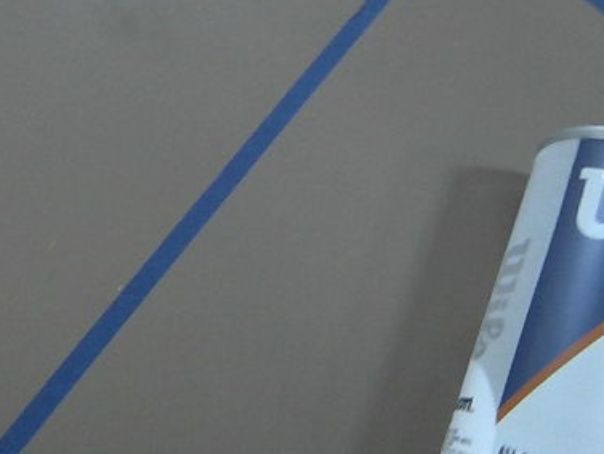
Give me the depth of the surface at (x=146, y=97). Depth: 35.2 cm.
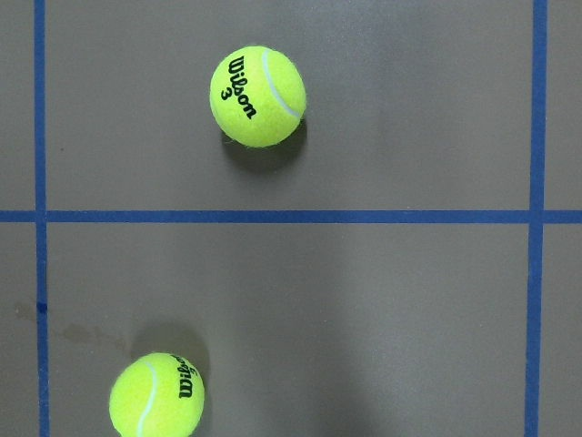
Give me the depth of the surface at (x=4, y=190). Depth: 36.7 cm.
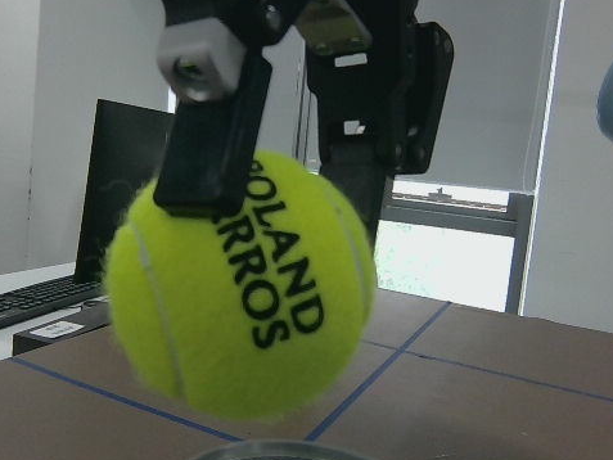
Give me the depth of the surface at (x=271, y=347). Depth: 17.3 cm.
